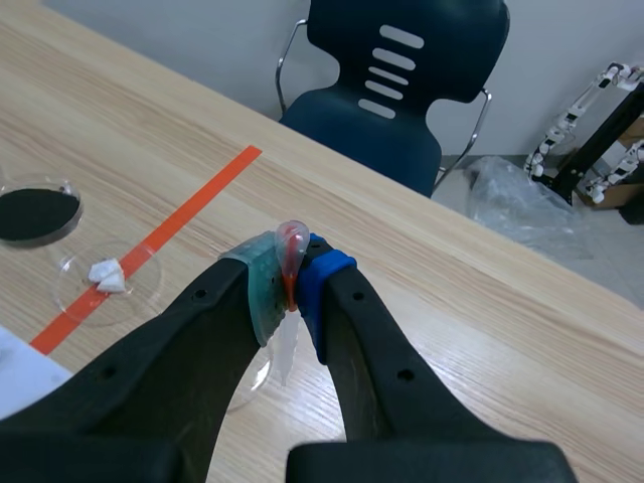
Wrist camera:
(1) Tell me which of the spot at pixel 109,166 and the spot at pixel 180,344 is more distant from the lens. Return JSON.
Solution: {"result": "spot at pixel 109,166"}
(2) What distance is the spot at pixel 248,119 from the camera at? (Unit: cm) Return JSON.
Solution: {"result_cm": 54.1}
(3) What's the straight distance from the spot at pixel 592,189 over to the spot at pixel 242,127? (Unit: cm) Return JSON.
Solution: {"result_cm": 158.7}
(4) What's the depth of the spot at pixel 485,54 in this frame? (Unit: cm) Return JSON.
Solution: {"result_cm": 84.5}
